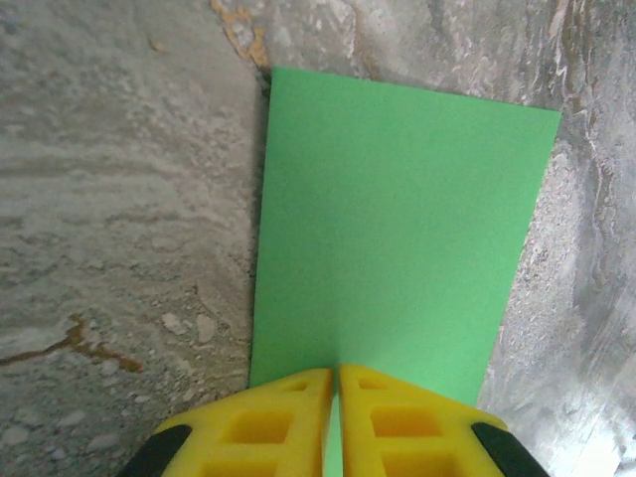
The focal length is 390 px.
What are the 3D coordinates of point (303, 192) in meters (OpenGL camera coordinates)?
(-0.004, 0.009, -0.071)

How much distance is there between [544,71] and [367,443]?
102 millimetres

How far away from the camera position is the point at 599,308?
212 mm

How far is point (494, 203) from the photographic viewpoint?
0.360 feet

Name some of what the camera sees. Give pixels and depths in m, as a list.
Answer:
- folded green paper [393,229]: 0.092 m
- desk [119,199]: 0.053 m

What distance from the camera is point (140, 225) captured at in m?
0.055

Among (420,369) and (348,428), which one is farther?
(420,369)

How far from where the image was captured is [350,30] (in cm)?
6.5

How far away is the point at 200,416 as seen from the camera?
0.216 ft

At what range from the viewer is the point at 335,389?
0.093 metres

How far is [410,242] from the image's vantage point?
9.7 cm

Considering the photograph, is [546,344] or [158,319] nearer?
[158,319]

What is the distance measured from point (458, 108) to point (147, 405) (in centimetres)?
8.7

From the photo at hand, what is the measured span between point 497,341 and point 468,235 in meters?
0.059

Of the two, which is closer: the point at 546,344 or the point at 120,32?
the point at 120,32

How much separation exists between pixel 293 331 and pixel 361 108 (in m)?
0.046

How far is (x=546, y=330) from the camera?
17.2 centimetres

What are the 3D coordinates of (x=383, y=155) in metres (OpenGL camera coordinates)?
(0.013, 0.018, -0.083)
